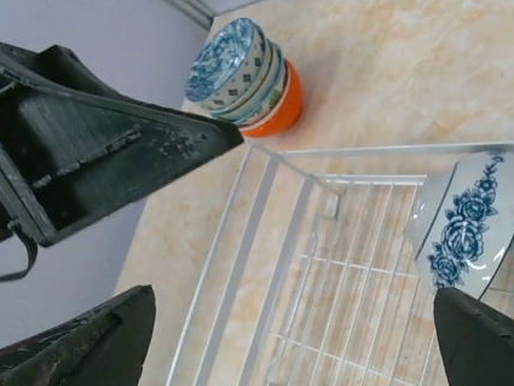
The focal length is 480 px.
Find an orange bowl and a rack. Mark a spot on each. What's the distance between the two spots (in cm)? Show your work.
Orange bowl: at (287, 111), depth: about 59.1 cm
Rack: at (309, 359), depth: about 49.9 cm
Difference across the image: about 28.4 cm
Depth difference = 59.1 - 49.9 = 9.2 cm
Distance = sqrt(difference across the image^2 + depth difference^2) = sqrt(28.4^2 + 9.2^2) = 29.9 cm
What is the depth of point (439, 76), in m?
0.501
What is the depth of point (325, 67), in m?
0.635
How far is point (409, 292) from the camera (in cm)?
44.5
